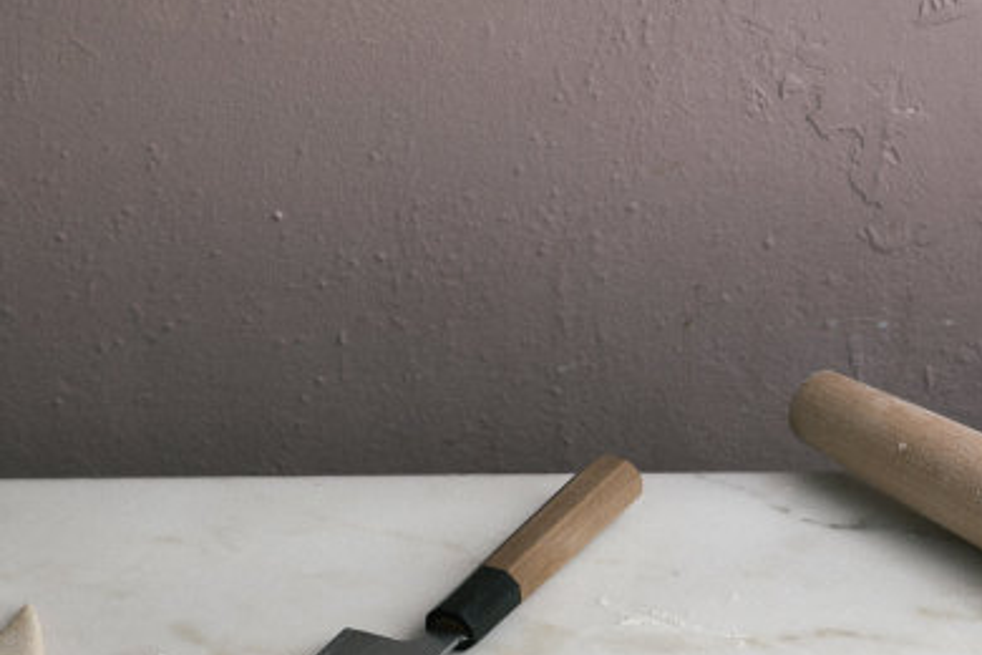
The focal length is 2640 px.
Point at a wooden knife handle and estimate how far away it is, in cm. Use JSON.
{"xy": [537, 550], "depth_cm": 110.1}
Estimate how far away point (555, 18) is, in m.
1.246
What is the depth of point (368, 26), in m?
1.237
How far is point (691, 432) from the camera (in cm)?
136.5
